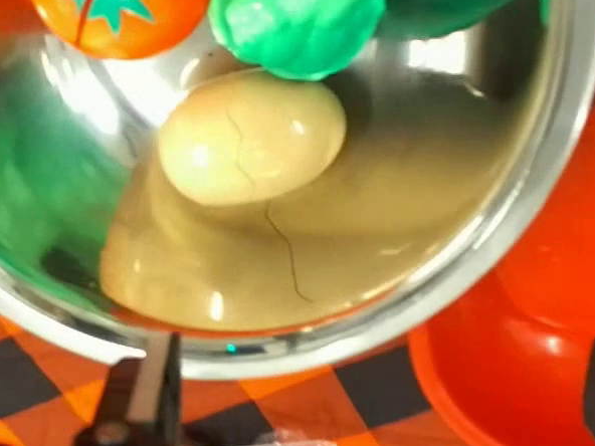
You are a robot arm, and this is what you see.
Measured along its longest side, the egg is about 64 mm.
The true width of the egg is 43 mm.
Straight-line distance, the egg at (x=256, y=138) to the tomato at (x=174, y=0): 48 mm.
